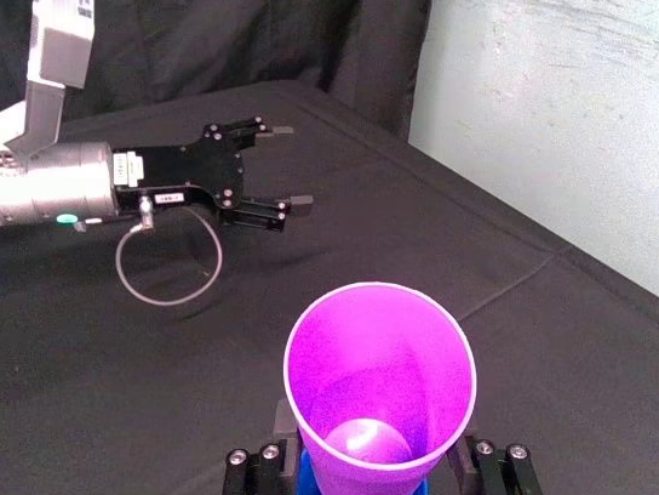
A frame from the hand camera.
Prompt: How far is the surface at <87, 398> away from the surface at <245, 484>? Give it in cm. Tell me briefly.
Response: The estimated distance from the surface at <245, 484> to the surface at <87, 398> is 27.0 cm.

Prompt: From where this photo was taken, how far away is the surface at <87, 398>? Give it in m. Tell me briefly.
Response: In camera coordinates, the surface at <87, 398> has a depth of 0.360 m.

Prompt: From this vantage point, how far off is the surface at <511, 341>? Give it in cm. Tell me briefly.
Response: The estimated depth of the surface at <511, 341> from the camera is 41.2 cm.

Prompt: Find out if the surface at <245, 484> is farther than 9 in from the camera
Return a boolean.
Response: False

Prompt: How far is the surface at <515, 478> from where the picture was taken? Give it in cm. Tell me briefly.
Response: Relative to the camera, the surface at <515, 478> sits at a depth of 14.3 cm.

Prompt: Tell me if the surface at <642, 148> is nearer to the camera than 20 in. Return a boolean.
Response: False

